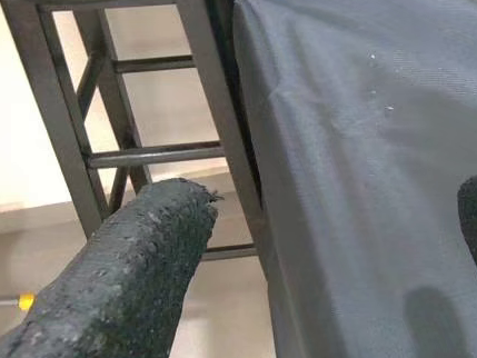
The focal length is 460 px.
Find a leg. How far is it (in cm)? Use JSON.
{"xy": [32, 26], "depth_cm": 45.5}
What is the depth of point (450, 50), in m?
0.198
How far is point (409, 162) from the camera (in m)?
0.161
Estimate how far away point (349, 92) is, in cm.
19.0
